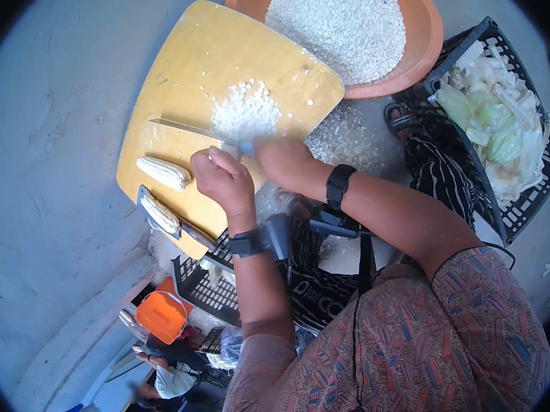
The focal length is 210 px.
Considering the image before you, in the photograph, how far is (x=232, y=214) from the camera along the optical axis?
31.3 cm

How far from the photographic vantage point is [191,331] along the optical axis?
1435mm

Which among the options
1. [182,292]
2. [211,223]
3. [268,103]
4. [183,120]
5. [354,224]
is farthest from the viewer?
[182,292]

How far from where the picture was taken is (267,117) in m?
0.35

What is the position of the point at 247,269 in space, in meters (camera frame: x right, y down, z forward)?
(-0.042, 0.096, 0.308)

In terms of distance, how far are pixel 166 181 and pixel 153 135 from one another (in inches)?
5.36

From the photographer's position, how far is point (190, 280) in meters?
0.81

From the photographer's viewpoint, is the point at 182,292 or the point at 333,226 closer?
the point at 333,226

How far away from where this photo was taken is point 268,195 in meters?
0.77

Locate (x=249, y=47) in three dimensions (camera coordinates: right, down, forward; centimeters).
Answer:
(-4.6, -28.8, 30.2)

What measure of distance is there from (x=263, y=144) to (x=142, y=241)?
108.1 centimetres

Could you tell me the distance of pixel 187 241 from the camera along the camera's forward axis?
55.5cm

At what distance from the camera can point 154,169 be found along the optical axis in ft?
1.39

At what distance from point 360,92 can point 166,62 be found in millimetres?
426

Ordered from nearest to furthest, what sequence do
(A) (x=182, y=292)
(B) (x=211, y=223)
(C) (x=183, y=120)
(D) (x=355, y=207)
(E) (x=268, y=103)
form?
(D) (x=355, y=207) → (E) (x=268, y=103) → (C) (x=183, y=120) → (B) (x=211, y=223) → (A) (x=182, y=292)

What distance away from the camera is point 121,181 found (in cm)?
53.6

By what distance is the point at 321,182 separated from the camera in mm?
262

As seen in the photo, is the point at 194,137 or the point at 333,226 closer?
the point at 333,226

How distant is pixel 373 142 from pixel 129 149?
2.356ft

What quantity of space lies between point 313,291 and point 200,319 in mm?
1366

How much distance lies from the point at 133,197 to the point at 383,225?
651 mm

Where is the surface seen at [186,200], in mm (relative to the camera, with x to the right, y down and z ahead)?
(-222, -15, 497)

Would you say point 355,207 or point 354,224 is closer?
point 355,207
